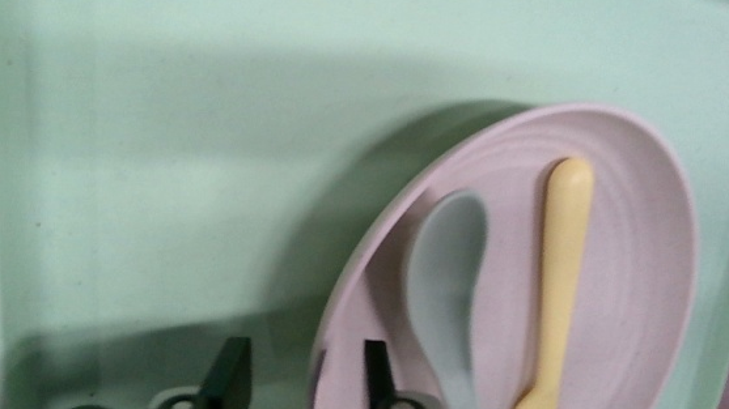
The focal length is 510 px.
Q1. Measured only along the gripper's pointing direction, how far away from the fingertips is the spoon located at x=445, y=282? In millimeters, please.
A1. 18 millimeters forward.

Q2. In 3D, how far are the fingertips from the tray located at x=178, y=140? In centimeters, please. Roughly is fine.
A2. 9 centimeters, roughly.

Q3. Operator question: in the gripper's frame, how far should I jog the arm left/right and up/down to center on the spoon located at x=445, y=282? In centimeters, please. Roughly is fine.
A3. Move 5 centimeters to the right and 3 centimeters up.

